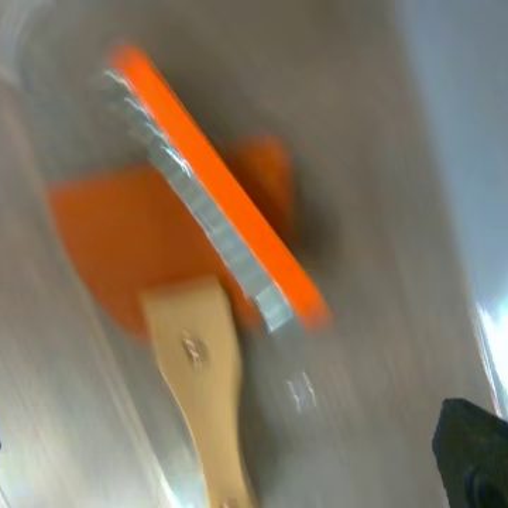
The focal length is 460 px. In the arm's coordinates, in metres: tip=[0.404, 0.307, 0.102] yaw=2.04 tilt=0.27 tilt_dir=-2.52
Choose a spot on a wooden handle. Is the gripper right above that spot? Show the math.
Wooden handle: pixel (202, 381)
Spot straight below the gripper: (220, 299)
Offset right in the image ≈ -0.007 m
Offset up in the image ≈ -0.036 m
Image right, in the arm's axes = (cos(yaw), sin(yaw)) = (cos(2.04), sin(2.04)) = (-0.452, 0.892)
Image up, in the arm's axes = (-sin(yaw), cos(yaw)) = (-0.892, -0.452)
Move = offset right × image right + offset up × image up = -0.007 × (-0.452, 0.892) + (-0.036) × (-0.892, -0.452) = (0.035, 0.010) m
New position = tip + move = (0.404, 0.307) + (0.035, 0.010) = (0.439, 0.317) m
Length of the move = √(0.035² + 0.010²) = 0.036 m
Lined up (within 0.02 m)? 0.036 ≥ 0.02, so no
